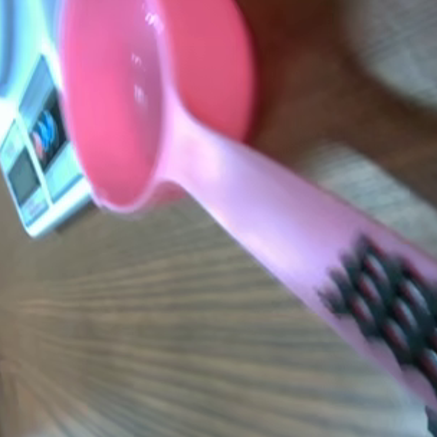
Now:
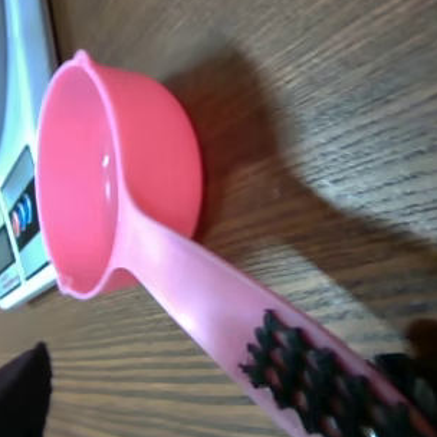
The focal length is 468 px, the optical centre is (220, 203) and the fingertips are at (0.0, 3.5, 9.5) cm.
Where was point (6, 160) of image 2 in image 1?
[20, 76]
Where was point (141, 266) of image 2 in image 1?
[194, 180]
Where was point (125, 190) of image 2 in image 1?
[173, 93]
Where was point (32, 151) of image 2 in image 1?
[49, 60]
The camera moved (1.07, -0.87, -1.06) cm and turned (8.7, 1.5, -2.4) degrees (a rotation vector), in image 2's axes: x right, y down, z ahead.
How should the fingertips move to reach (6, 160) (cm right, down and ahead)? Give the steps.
In image 1: (20, 76)
Lens distortion: small
With the camera's turn undone = (20, 76) rotated by (-8.7, -1.5, 2.4) degrees = (16, 141)
Shift in y = 141 − 160 = -19 px
Pixels from centre = 141 − 203 = -62 px
Depth = (focal length × move down − pixels from centre × move ahead) / shift = (468 × (-0.87) − (-62) × (-1.06)) / (-19) = (-407.16 − 65.72) / (-19) = -472.88 / (-19) = 24.9 cm
Right of the camera = (x − centre x) × depth / focal length = (6 − 220) × 24.9 / 468 = -11.4 cm
Down from the camera = (y − centre y) × depth / focal length = (160 − 203) × 24.9 / 468 = -2.3 cm
Offset = (right, down, depth) − fingertips = (-11.4, -2.3, 24.9) − (0.0, 3.5, 9.5) = (-11.4, -5.8, 15.4) cm
Would closing now pinch that exact spot? no
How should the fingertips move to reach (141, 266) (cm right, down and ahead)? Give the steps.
In image 1: (194, 180)
Lens distortion: small
With the camera's turn undone = (194, 180) rotated by (-8.7, -1.5, 2.4) degrees = (181, 250)
Shift in x = 181 − 141 = 40 px
Pixels from centre = 181 − 220 = -39 px
Depth = (focal length × move right − pixels from centre × move ahead) / shift = (468 × 1.07 − (-39) × (-1.06)) / 40 = (500.76 − 41.34) / 40 = 459.42 / 40 = 11.5 cm
Right of the camera = (x − centre x) × depth / focal length = (141 − 220) × 11.5 / 468 = -1.9 cm
Down from the camera = (y − centre y) × depth / focal length = (266 − 203) × 11.5 / 468 = 1.5 cm
Offset = (right, down, depth) − fingertips = (-1.9, 1.5, 11.5) − (0.0, 3.5, 9.5) = (-1.9, -2.0, 2.0) cm
Would closing now pinch that exact spot? no
